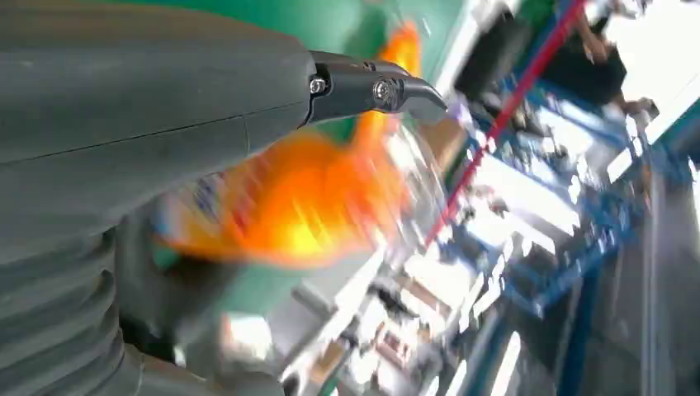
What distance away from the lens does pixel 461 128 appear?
3.695 ft

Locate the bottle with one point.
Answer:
(290, 207)
